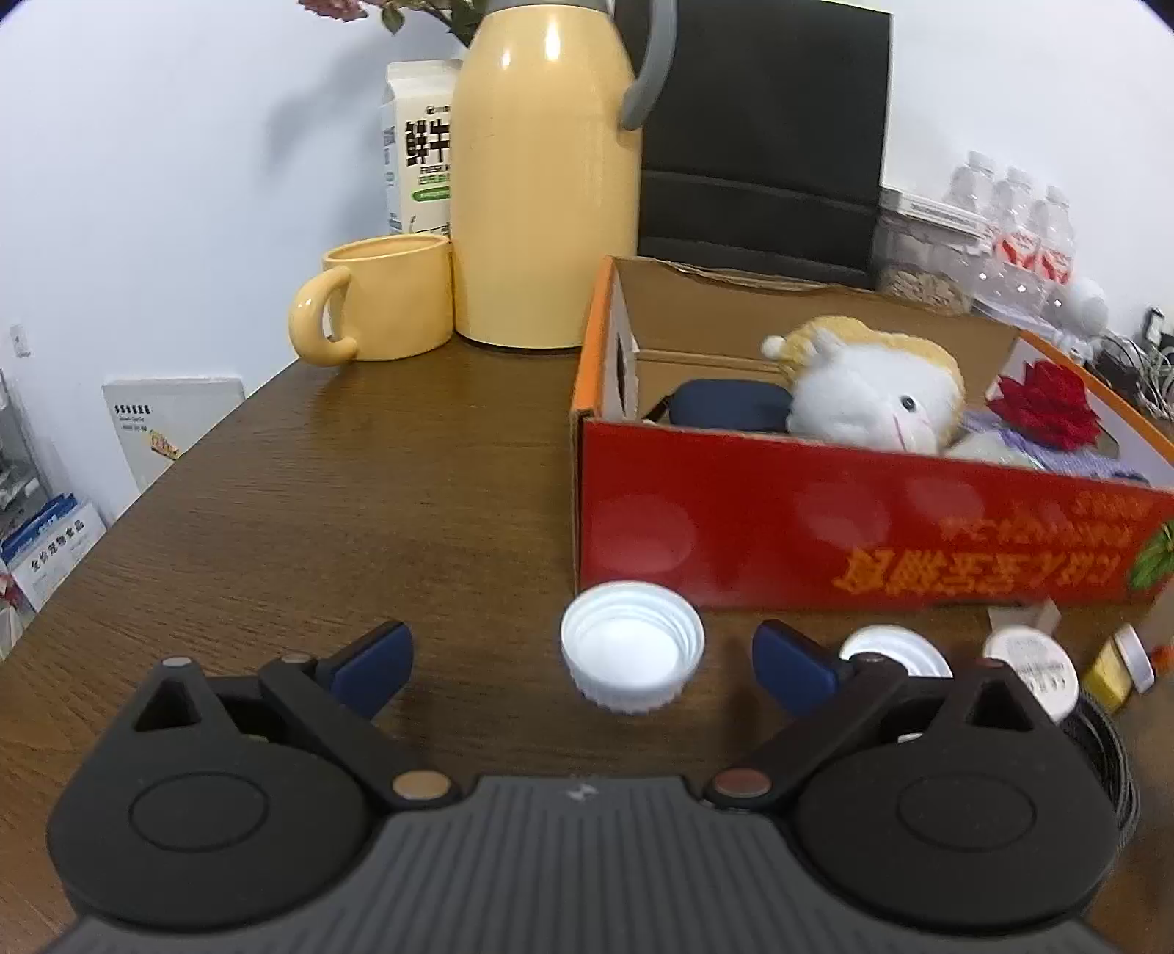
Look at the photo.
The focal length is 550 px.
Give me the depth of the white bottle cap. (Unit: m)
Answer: 0.152
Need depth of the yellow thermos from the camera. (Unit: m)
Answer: 0.312
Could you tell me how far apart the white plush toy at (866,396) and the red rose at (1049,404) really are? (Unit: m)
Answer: 0.122
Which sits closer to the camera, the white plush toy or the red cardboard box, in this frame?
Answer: red cardboard box
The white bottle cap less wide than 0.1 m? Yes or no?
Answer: yes
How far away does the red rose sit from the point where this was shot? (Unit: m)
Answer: 0.191
